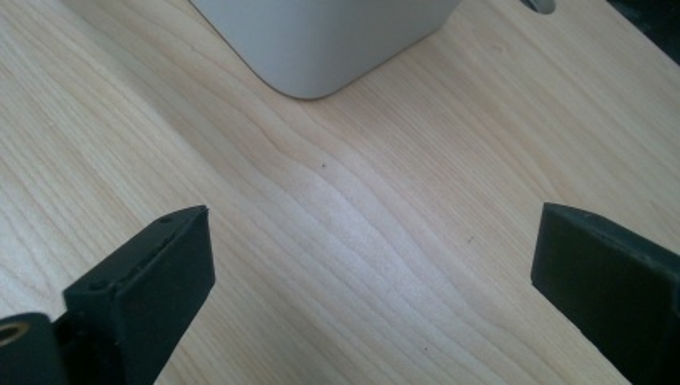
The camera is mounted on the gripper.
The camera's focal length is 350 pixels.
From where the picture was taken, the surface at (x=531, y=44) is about 278mm away.
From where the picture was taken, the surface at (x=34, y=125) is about 143mm away.
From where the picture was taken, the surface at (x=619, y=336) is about 67mm away.
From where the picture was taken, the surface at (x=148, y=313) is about 64mm away.
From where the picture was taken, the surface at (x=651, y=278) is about 61mm away.
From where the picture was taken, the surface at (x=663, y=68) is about 330mm away.
